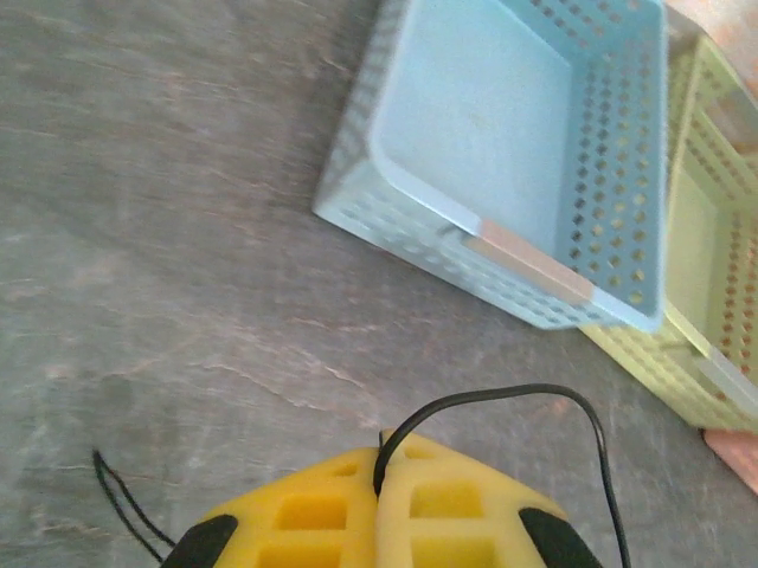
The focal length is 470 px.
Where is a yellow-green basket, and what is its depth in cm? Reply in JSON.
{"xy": [699, 363], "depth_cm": 30.6}
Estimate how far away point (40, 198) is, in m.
0.20
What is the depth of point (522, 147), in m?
0.37
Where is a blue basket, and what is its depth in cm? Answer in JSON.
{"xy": [499, 156], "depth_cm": 35.3}
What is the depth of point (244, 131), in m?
0.26
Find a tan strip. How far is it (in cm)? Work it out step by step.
Pixel: (499, 243)
Opposite edges: (523, 276), (539, 249)
Size in pixels = √((539 - 523)² + (276 - 249)²) = 31 px
Physical size ≈ 1.5 cm
Distance = focal length × physical size / size in pixels = 470 × 1.5 / 31 = 22.7 cm
